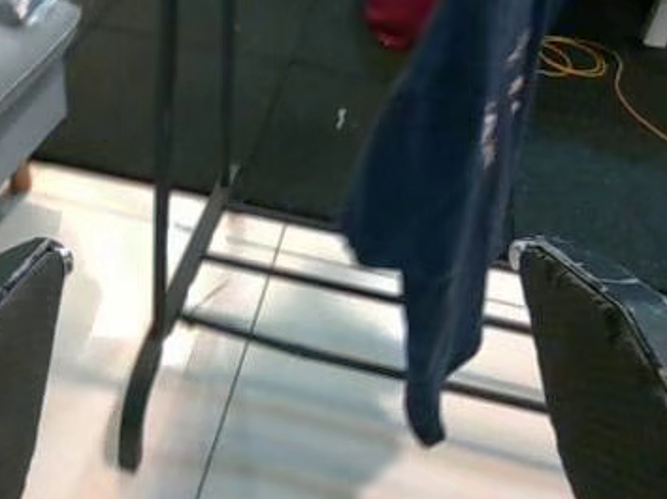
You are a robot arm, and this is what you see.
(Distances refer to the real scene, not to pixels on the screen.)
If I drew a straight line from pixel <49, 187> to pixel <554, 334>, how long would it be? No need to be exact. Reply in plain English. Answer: It's about 1211mm.
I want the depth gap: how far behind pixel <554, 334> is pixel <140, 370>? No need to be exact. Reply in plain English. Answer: The gap is 770mm.
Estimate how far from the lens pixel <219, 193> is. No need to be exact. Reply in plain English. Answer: Looks like 1074mm.
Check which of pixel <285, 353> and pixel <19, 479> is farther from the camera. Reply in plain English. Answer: pixel <285, 353>
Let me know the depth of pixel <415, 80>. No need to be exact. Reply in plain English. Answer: Close to 533mm.
